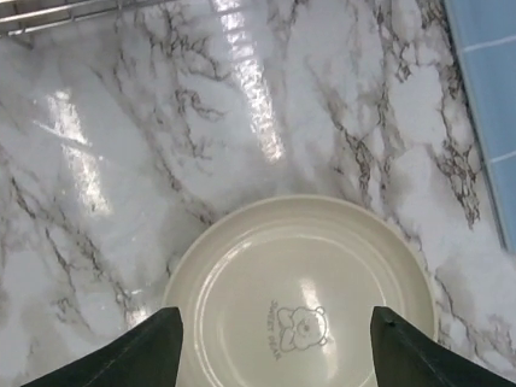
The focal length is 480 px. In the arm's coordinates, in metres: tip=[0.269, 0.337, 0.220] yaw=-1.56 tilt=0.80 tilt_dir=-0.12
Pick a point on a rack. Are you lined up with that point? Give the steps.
Rack: pixel (23, 0)
Going straight down, the gripper lands at: (248, 260)
Gap right in the image ≈ -0.145 m
Gap up in the image ≈ 0.176 m
Image right, in the arm's axes = (cos(yaw), sin(yaw)) = (cos(-1.56), sin(-1.56)) = (0.011, -1.000)
Image up, in the arm's axes = (-sin(yaw), cos(yaw)) = (1.000, 0.011)
Move = gap right * image right + gap up * image up = -0.145 * (0.011, -1.000) + 0.176 * (1.000, 0.011) = (0.174, 0.147) m
New position = tip + move = (0.269, 0.337) + (0.174, 0.147) = (0.443, 0.484) m
Length of the move = sqrt(0.174^2 + 0.147^2) = 0.228 m
Lined up (within 0.02 m)? 0.228 >= 0.02, so no
